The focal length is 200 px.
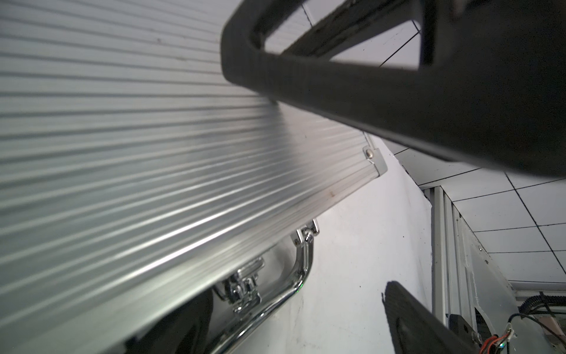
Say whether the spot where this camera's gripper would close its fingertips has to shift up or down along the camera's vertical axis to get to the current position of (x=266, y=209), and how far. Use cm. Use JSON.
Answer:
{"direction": "up", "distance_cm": 4.0}

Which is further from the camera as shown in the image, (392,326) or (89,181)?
(392,326)

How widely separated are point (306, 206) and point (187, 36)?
7.4 cm

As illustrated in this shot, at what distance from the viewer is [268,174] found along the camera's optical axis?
73 millimetres

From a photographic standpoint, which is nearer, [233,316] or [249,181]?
[249,181]

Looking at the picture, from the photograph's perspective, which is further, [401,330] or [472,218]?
[472,218]

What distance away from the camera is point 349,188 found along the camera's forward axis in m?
0.099

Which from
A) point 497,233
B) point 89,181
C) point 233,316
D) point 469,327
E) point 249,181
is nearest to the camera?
point 89,181

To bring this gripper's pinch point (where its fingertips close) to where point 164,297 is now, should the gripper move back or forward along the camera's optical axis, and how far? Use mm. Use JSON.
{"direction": "back", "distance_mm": 50}

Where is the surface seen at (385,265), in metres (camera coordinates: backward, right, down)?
(-0.204, 0.097, 0.084)

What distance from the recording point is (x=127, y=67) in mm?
58

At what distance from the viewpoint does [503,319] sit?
1.080ft

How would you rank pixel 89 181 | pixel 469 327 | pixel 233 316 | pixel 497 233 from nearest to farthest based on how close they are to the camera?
pixel 89 181 → pixel 233 316 → pixel 469 327 → pixel 497 233

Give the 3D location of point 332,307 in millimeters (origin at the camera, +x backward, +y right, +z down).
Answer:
(-147, 31, 90)

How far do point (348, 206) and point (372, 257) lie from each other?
0.052 metres

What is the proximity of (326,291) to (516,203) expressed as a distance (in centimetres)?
38.8

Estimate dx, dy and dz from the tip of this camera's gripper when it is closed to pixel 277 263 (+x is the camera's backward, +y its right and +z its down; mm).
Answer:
(-36, -9, 3)

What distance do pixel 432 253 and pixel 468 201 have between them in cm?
15.3

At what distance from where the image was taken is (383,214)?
0.231 metres

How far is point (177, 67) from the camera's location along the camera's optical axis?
67mm

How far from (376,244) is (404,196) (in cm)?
11.2

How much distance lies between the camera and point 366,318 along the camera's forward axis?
0.164m

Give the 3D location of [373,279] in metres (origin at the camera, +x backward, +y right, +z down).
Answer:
(-0.186, 0.078, 0.089)

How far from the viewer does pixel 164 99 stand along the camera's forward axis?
0.061 m

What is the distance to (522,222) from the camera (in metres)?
0.338

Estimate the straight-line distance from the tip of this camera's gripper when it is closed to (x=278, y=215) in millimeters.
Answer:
46

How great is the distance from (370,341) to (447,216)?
27.8cm
